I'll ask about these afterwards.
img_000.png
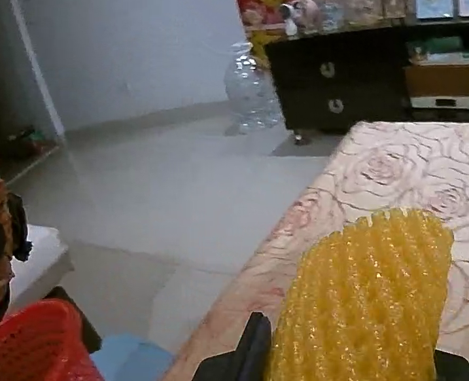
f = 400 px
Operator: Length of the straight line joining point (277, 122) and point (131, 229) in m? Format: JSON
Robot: {"answer_m": 0.89}
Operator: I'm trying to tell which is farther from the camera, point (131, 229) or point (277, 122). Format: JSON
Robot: {"answer": "point (277, 122)"}
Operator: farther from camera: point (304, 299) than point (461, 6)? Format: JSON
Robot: {"answer": false}
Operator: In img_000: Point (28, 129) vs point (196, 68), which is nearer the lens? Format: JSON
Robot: {"answer": "point (196, 68)"}
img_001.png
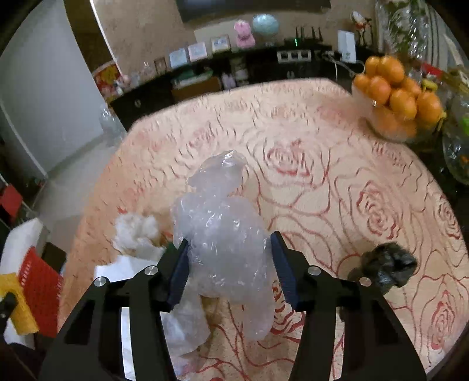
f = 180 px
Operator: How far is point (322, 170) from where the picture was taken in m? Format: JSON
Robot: {"answer_m": 0.21}
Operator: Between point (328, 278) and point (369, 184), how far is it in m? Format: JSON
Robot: {"answer_m": 0.18}
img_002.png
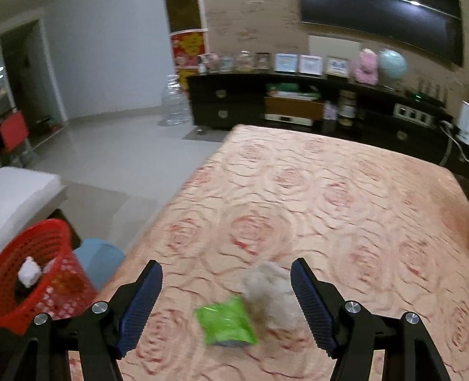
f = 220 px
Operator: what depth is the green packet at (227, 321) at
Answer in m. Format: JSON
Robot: {"answer_m": 0.19}
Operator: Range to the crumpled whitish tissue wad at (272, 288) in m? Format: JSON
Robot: {"answer_m": 0.20}
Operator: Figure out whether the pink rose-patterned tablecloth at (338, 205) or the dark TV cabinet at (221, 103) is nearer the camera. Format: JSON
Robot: {"answer": "pink rose-patterned tablecloth"}
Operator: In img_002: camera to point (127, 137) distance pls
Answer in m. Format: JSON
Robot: {"answer_m": 1.77}
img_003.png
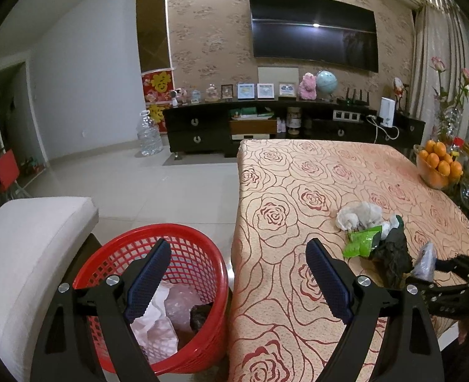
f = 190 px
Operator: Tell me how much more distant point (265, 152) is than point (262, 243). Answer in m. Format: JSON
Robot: {"answer_m": 0.29}
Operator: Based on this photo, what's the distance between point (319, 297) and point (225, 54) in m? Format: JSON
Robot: {"answer_m": 1.84}
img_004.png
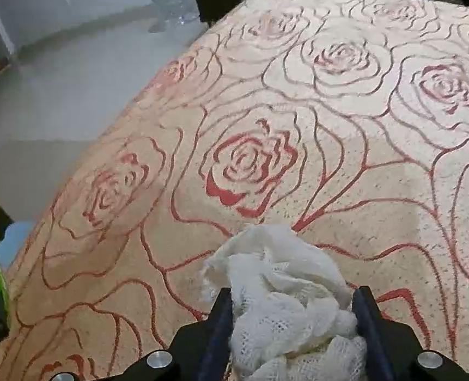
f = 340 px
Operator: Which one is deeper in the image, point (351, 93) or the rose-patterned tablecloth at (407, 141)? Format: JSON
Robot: {"answer": "point (351, 93)"}
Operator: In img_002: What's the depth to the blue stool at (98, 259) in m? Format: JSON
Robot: {"answer_m": 0.42}
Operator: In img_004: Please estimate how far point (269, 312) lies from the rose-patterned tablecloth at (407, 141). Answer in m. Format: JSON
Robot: {"answer_m": 0.15}
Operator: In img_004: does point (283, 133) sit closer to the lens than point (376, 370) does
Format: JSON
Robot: {"answer": false}
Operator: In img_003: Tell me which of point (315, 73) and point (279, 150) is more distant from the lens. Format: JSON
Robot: {"answer": "point (315, 73)"}
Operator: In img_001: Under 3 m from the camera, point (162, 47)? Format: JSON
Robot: {"answer": true}
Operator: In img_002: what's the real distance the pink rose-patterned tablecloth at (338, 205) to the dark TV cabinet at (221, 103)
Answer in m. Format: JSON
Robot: {"answer_m": 1.21}
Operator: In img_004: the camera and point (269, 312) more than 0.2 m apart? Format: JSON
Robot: {"answer": false}
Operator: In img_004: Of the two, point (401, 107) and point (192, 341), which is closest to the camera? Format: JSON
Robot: {"answer": "point (192, 341)"}
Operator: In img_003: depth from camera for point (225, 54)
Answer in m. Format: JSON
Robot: {"answer_m": 1.43}
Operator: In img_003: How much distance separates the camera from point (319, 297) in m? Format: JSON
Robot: {"answer_m": 0.21}
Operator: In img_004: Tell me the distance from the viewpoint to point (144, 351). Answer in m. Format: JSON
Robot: {"answer_m": 0.14}
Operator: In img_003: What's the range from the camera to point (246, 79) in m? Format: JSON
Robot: {"answer_m": 1.55}
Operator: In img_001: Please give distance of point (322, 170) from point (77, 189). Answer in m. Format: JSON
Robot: {"answer_m": 1.90}
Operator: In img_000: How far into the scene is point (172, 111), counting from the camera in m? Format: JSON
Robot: {"answer_m": 2.65}
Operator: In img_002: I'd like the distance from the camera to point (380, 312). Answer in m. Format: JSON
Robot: {"answer_m": 0.19}
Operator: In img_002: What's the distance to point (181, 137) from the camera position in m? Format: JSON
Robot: {"answer_m": 1.57}
